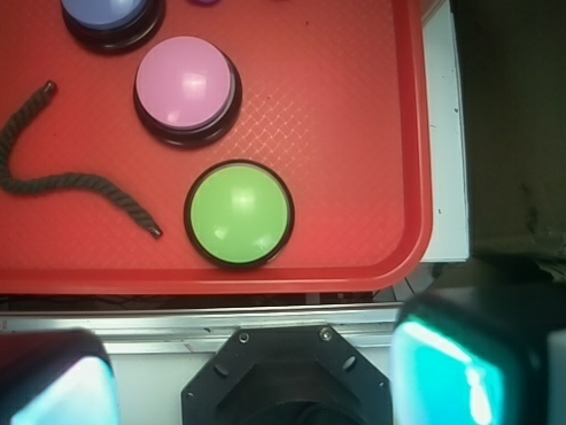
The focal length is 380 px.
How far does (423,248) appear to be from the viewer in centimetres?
30.7

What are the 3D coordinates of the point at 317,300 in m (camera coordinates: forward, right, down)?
(0.299, 0.027, 0.069)

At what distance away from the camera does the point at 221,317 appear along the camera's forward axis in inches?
11.11

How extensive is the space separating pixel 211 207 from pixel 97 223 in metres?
0.101

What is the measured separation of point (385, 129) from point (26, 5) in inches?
12.95

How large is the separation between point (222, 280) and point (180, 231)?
0.051m

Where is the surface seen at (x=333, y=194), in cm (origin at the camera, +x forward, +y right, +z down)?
(31.2, 4.1, -1.4)

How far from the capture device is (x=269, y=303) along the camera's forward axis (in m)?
0.296

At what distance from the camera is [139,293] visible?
0.281 meters

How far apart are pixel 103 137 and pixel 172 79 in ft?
0.260

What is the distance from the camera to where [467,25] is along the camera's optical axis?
336 mm

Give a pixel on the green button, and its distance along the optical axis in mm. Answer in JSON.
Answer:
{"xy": [238, 214], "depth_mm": 269}

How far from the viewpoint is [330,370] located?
0.880 feet

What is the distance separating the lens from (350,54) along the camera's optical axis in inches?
12.76

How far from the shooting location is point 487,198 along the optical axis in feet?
1.090
